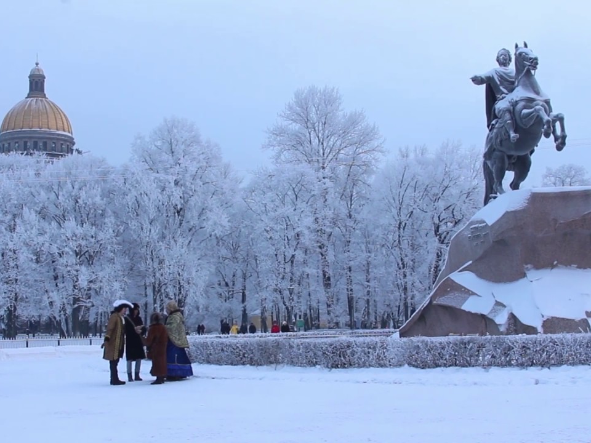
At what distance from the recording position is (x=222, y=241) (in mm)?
46578

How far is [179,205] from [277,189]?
506cm

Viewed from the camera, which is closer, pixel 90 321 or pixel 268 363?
pixel 268 363

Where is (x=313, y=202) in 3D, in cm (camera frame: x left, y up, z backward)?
(-92, 98, -4251)

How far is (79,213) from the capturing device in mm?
45513

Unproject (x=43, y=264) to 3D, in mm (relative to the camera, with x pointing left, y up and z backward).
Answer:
(13507, -2292, -44835)

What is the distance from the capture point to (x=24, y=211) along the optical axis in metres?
43.9

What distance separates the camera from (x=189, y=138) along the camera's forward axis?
143 feet

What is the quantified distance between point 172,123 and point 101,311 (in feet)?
34.2

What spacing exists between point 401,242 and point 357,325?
29.9 feet

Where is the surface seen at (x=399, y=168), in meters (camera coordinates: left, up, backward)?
(-5.24, 2.66, -42.47)

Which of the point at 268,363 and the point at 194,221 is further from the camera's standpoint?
the point at 194,221

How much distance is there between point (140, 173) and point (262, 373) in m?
27.6

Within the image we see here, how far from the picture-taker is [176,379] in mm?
15591

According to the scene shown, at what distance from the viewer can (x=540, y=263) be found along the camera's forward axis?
16232mm

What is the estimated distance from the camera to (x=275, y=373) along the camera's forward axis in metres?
15.8

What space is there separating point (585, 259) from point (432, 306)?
3.16 meters

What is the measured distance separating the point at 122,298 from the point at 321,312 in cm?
1137

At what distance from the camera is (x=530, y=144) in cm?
1817

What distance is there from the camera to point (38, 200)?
46.0 meters

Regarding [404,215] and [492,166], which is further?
[404,215]
